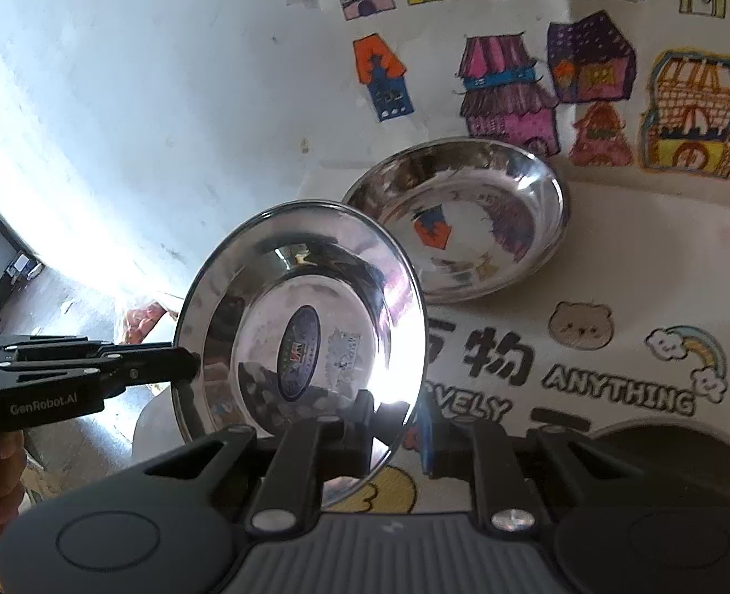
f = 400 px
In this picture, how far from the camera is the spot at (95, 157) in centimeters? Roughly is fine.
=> 67 centimetres or so.
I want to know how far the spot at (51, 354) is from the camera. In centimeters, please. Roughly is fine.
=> 19 centimetres, roughly.
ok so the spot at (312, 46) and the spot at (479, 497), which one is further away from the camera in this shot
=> The spot at (312, 46) is the farther one.
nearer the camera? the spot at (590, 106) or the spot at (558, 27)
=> It looks like the spot at (558, 27) is nearer.
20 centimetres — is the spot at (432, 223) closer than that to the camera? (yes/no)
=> no
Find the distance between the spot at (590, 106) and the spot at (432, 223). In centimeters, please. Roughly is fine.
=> I get 15 centimetres.
